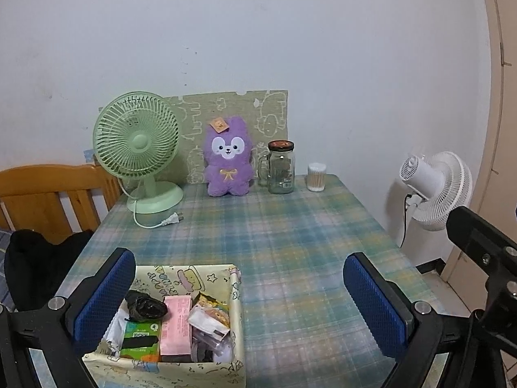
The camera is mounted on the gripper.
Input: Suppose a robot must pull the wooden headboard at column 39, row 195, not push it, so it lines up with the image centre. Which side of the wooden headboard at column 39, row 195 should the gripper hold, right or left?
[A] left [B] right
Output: B
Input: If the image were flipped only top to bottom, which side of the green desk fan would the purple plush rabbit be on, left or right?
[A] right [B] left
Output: A
